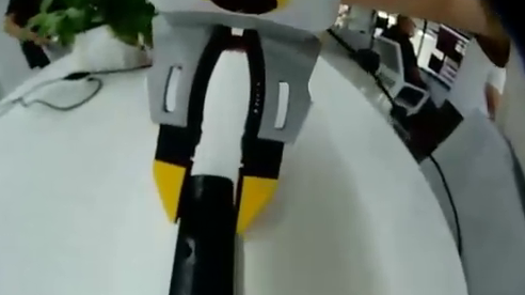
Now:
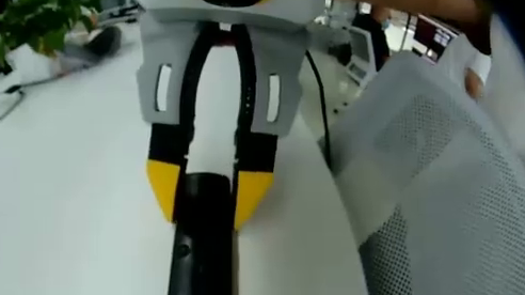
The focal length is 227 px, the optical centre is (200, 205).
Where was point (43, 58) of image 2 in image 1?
[121, 45]
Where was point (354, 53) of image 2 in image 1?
[382, 63]
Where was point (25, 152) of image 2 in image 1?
hidden
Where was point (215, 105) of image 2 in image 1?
[349, 128]
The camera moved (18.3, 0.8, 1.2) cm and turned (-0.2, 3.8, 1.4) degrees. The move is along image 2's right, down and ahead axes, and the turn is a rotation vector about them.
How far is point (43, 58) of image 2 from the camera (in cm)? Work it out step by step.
Same point in image 1: (121, 45)
Lens distortion: too large to triangulate
Depth ≈ 37.3 cm
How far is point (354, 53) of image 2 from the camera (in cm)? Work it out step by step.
Same point in image 1: (382, 63)
Lens distortion: too large to triangulate
Depth ≈ 130.1 cm
